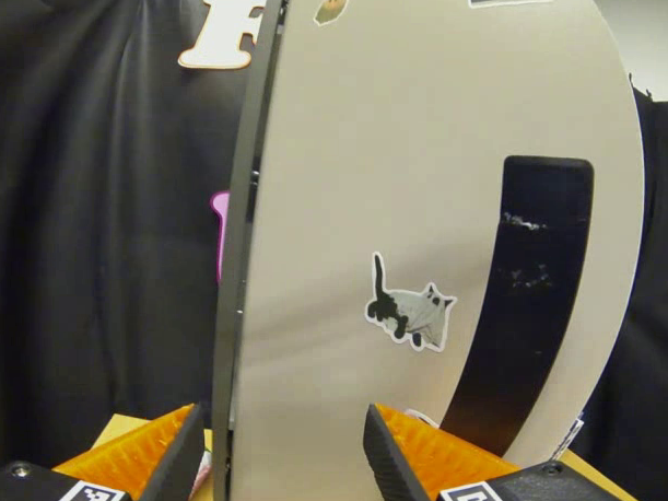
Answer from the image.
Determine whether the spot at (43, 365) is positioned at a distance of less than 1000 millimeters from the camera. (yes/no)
yes

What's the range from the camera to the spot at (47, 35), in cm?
32.1 centimeters

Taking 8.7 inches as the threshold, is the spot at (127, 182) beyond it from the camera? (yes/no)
yes

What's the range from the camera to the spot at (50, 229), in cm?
46.3 centimeters

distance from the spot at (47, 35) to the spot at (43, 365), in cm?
68.0 centimeters

